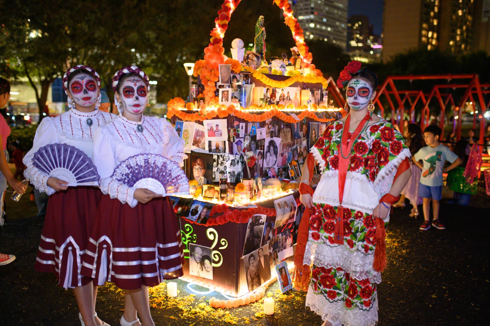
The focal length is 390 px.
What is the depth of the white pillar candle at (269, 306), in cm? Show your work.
Endpoints: (269, 297), (268, 315)
Real size ≈ 16.3 cm
Apparent size = √((269 − 268)² + (315 − 297)²) = 18 px
Distance from the camera = focal length × real size / apparent size = 390 × 16.3 / 18 = 353.2 cm
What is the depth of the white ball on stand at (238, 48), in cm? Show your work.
Endpoints: (239, 38), (236, 59)
Real size ≈ 26.7 cm
Apparent size = √((239 − 236)² + (59 − 38)²) = 21 px
Distance from the camera = focal length × real size / apparent size = 390 × 26.7 / 21 = 495.9 cm
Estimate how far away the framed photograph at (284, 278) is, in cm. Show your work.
Endpoints: (280, 262), (287, 290)
Real size ≈ 30.5 cm
Apparent size = √((287 − 280)² + (290 − 262)²) = 29 px
Distance from the camera = focal length × real size / apparent size = 390 × 30.5 / 29 = 410.2 cm
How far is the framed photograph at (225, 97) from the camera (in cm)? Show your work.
Endpoints: (226, 88), (226, 105)
Real size ≈ 19.5 cm
Apparent size = 105 − 88 = 17 px
Distance from the camera = focal length × real size / apparent size = 390 × 19.5 / 17 = 447.4 cm
